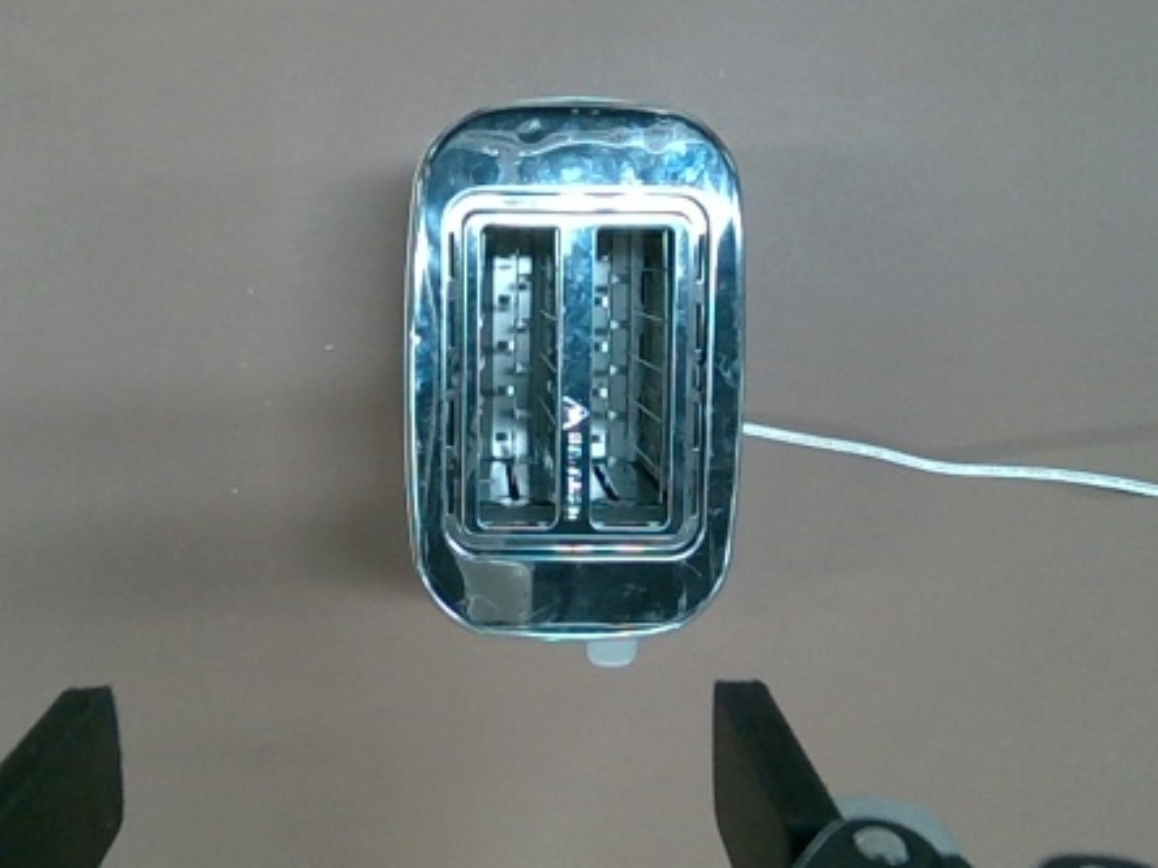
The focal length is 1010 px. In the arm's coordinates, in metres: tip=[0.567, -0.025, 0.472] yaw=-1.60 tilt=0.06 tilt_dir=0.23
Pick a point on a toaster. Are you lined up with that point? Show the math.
Toaster: at (575, 374)
Spot straight below the gripper: (464, 430)
Error right in the image ≈ 0.050 m
Error up in the image ≈ 0.024 m
Image right, in the arm's axes = (cos(yaw), sin(yaw)) = (cos(-1.60), sin(-1.60)) = (-0.029, -1.000)
Image up, in the arm's axes = (-sin(yaw), cos(yaw)) = (1.000, -0.029)
Move = error right · image right + error up · image up = 0.050 · (-0.029, -1.000) + 0.024 · (1.000, -0.029) = (0.023, -0.051) m
Target = tip + move = (0.567, -0.025) + (0.023, -0.051) = (0.590, -0.076) m
Distance to move = √(0.023² + (-0.051)²) = 0.056 m
Lined up (within 0.02 m)? 0.056 ≥ 0.02, so no
